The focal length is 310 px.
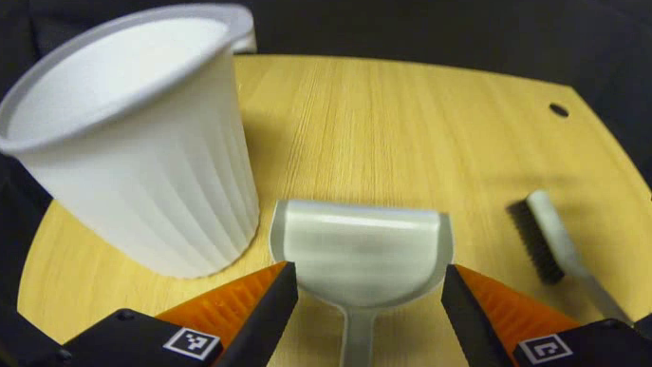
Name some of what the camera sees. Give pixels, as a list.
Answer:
- white cup [139,137]
- wooden table [385,126]

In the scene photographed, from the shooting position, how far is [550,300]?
0.19 metres

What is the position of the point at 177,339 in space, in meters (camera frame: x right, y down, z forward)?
(-0.043, 0.051, 0.068)

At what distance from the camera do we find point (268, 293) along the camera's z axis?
0.11 meters

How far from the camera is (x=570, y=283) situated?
19.6 cm

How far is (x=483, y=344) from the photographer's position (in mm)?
74

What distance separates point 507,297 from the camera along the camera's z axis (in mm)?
94

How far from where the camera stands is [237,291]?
0.11 m

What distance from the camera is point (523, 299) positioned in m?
0.09

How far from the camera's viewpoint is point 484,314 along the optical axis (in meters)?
0.09

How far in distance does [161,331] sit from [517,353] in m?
0.10

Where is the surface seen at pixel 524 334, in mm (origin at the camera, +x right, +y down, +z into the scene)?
(58, 56, 68)
